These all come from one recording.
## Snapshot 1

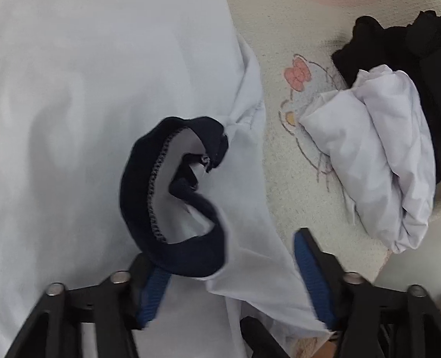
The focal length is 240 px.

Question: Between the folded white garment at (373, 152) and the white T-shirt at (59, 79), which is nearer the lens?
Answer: the white T-shirt

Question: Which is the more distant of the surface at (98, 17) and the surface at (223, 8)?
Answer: the surface at (223, 8)

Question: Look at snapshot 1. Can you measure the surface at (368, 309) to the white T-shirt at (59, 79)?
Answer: 17.9 centimetres

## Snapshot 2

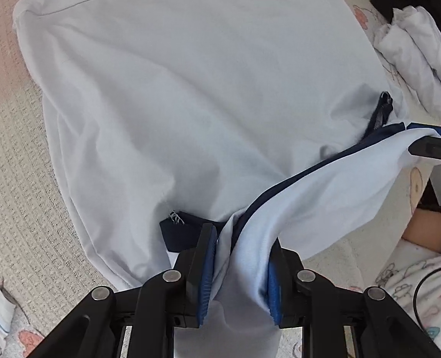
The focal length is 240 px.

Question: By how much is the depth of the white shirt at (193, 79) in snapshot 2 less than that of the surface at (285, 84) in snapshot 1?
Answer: 4.0 centimetres

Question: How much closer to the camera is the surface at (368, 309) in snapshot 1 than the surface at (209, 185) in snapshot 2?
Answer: 10.5 centimetres

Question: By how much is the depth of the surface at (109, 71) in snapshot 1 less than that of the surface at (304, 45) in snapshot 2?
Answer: 7.9 centimetres

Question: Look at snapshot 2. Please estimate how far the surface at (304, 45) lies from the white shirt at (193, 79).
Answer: 12.3 centimetres

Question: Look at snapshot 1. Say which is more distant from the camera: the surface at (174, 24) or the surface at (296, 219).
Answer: the surface at (296, 219)

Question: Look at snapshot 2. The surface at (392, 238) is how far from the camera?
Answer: 21.5 centimetres

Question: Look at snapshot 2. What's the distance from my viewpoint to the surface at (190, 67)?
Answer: 17.4 centimetres

